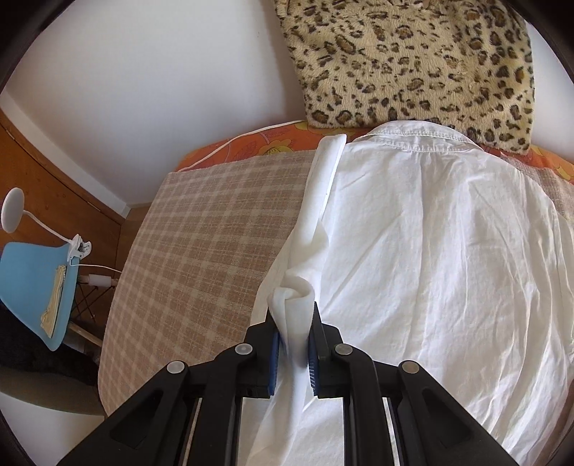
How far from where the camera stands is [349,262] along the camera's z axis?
0.175 metres

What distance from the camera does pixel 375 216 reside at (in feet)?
0.627

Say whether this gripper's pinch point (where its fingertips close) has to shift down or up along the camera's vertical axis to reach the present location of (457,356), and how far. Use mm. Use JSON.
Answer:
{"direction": "down", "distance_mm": 44}

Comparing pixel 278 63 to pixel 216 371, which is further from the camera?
pixel 278 63

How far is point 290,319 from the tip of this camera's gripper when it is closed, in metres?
0.025

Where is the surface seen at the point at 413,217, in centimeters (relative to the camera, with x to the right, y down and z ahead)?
(11.3, -2.7, 17.6)

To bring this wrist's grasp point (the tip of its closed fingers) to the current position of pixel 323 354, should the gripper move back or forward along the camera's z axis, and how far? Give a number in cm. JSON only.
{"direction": "back", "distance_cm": 5.2}

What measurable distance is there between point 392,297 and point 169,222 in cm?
35.9

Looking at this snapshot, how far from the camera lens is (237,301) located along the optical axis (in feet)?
0.735

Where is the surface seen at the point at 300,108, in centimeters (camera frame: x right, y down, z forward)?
(2.4, -29.2, 39.7)

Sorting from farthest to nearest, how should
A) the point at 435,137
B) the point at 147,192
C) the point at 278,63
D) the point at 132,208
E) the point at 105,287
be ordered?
the point at 132,208 → the point at 147,192 → the point at 105,287 → the point at 278,63 → the point at 435,137

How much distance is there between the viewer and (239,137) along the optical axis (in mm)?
389

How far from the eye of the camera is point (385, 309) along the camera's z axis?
153 millimetres

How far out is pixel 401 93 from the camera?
206 mm

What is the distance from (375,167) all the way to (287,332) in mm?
193

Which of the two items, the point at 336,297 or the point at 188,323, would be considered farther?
the point at 188,323

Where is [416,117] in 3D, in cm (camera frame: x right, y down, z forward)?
(16.5, -16.8, 21.4)

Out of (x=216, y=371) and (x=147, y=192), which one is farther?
(x=147, y=192)

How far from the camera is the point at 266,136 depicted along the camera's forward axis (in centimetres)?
35.4

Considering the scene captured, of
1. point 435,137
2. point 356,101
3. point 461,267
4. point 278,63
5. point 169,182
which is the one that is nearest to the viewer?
point 461,267

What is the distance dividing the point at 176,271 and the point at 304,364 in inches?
9.94

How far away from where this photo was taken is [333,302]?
0.164 m

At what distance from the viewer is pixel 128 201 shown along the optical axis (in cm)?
116.7

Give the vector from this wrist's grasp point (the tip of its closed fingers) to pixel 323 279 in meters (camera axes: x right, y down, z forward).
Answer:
(0.027, -0.011, 0.046)

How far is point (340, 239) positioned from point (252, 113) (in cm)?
40.2

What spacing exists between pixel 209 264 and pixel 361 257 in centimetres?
18.3

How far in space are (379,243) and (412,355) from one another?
9.7 cm
